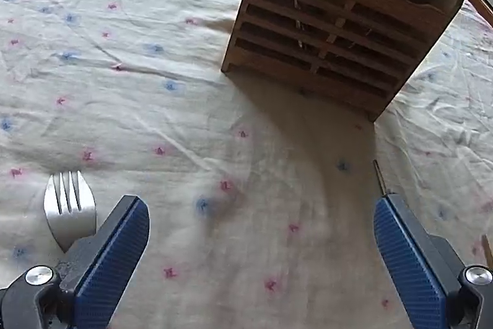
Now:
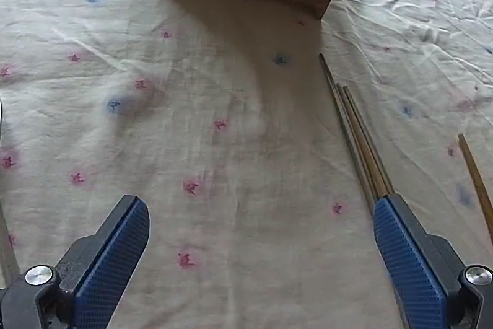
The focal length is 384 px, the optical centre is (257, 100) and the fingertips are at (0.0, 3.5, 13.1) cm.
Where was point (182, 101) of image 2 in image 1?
[260, 204]
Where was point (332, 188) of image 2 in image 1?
[381, 286]
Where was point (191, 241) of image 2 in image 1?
out of view
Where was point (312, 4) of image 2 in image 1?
[369, 109]
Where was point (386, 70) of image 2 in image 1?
[426, 175]
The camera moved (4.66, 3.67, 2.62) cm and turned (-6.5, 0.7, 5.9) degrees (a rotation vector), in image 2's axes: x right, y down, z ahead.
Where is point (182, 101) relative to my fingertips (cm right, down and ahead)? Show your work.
In image 1: (260, 204)
Lens distortion: small
Without the rotation = (260, 204) rotated by (6.5, -0.7, -5.9) degrees = (264, 158)
Shift in x = 264 - 182 = 82 px
Pixels from centre = 264 - 257 = 7 px
Depth = (focal length · move right - pixels from centre · move ahead) / shift = (384 · 4.66 - 7 · 2.62) / 82 = (1789.44 - 18.34) / 82 = 1771.1 / 82 = 21.6 cm
Right of the camera = (x - centre x) · depth / focal length = (182 - 257) · 21.6 / 384 = -4.2 cm
Down from the camera = (y - centre y) · depth / focal length = (101 - 100) · 21.6 / 384 = 0.1 cm
From the fingertips = (right, down, depth) - fingertips = (-4.2, 0.1, 21.6) - (0.0, 3.5, 13.1) = (-4.2, -3.4, 8.5) cm
Would closing now pinch that exact spot? no
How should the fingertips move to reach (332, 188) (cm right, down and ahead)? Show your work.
In image 1: (381, 286)
Lens distortion: too large to triangulate
Depth ≈ 20.0 cm
Right of the camera ≈ 4.0 cm
Down from the camera ≈ 4.8 cm
From the fingertips = (right, down, depth) - fingertips = (4.0, 4.8, 20.0) - (0.0, 3.5, 13.1) = (4.0, 1.3, 6.9) cm
Would closing now pinch that exact spot? no
